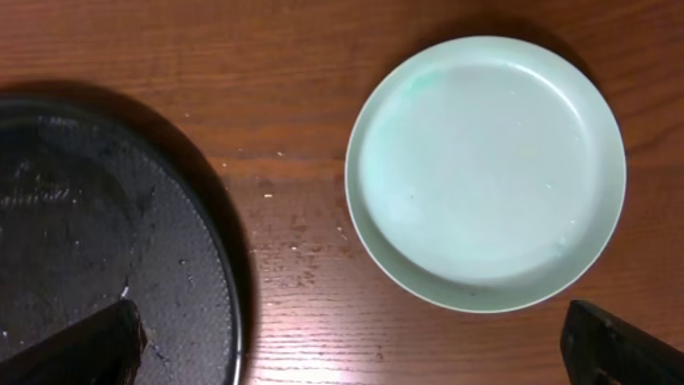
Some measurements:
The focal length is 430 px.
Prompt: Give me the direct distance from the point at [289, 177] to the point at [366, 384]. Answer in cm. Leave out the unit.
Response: 17.4

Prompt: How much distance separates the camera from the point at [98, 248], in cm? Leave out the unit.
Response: 34.8

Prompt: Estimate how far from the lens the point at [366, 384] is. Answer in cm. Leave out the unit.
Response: 33.7

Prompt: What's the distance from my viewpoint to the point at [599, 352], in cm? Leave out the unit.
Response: 8.1

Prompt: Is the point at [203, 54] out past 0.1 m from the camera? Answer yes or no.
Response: Yes.

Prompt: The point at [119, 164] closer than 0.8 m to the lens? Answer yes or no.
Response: Yes.

